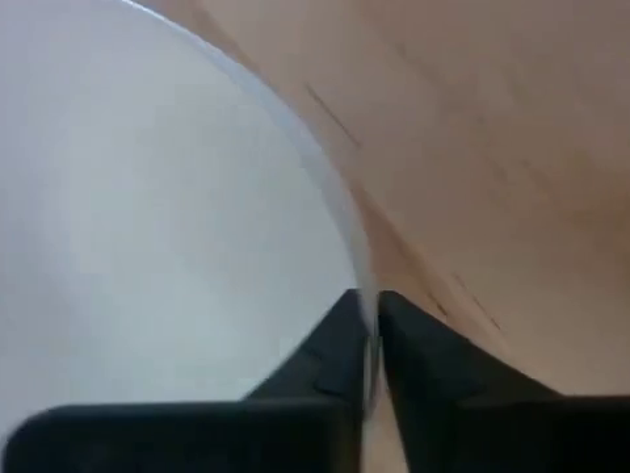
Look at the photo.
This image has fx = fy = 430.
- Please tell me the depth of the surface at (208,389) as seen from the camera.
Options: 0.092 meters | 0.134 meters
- 0.134 meters
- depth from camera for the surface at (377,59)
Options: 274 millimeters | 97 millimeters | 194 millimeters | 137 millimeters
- 137 millimeters
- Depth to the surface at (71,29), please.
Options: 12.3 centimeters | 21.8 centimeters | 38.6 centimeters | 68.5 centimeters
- 12.3 centimeters
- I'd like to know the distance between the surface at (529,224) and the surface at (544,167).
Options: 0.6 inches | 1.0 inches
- 0.6 inches
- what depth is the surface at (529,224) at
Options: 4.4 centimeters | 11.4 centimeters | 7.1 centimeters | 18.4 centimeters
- 11.4 centimeters
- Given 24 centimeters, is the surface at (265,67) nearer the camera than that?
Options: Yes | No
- Yes
